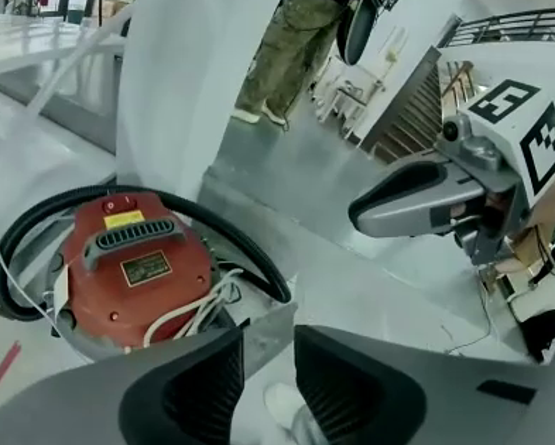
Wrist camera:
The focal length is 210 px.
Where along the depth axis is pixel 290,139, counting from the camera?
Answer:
144.2 centimetres
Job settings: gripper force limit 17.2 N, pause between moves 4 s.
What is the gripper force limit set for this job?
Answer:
17.2 N
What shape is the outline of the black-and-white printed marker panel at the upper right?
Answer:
Roughly square
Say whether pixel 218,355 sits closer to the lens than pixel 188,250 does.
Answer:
Yes
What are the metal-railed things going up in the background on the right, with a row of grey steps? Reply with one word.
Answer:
Stairs
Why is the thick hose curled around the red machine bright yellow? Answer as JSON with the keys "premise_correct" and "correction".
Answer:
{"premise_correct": false, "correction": "The hose around the red machine is black, not bright yellow."}
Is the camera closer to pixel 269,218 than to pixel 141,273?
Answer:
No
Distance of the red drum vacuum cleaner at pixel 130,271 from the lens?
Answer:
25.3 centimetres
